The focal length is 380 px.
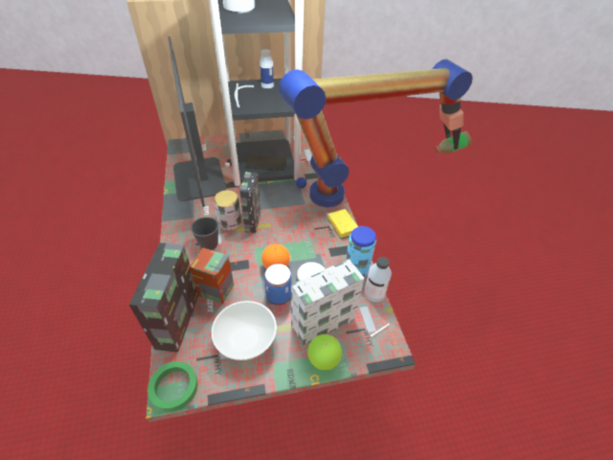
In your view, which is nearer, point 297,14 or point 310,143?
point 297,14

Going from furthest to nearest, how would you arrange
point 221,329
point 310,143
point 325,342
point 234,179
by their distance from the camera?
point 234,179, point 310,143, point 221,329, point 325,342

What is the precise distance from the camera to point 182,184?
1328 mm

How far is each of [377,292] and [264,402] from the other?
99.3cm

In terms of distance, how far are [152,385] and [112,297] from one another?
1402 millimetres

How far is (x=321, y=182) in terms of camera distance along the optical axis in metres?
1.243

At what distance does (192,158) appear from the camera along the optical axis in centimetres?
101.0

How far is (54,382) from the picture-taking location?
171.6cm

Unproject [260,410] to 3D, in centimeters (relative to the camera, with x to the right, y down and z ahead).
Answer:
(-20.5, 79.7, 165.8)

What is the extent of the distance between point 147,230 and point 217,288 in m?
1.635

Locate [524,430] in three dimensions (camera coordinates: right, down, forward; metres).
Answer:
(0.947, 0.872, 1.631)

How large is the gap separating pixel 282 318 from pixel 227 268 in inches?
7.58

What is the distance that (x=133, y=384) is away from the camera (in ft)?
5.644

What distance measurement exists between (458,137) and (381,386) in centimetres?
114.9

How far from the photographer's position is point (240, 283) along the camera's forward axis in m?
1.055

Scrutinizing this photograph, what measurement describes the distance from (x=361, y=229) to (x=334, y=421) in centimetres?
104.8

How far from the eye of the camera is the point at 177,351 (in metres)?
0.905

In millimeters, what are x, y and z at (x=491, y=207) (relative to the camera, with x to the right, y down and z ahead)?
(1297, -158, 2628)

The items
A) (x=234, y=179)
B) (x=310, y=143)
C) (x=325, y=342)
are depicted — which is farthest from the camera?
(x=234, y=179)

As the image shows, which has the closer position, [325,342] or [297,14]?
[325,342]

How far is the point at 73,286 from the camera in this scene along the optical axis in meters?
2.081

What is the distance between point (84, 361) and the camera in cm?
178.8

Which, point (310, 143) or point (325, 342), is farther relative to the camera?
point (310, 143)
